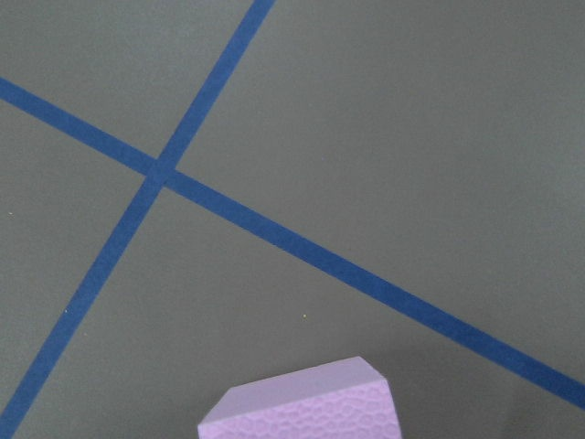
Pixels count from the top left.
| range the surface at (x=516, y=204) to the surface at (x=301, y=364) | 12.7 centimetres |
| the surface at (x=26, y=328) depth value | 20.2 centimetres |
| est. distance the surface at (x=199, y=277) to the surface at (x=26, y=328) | 8.6 centimetres |
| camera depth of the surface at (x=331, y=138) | 21.1 centimetres |
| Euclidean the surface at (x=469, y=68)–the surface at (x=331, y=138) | 7.9 centimetres |
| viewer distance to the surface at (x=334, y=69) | 21.7 centimetres |
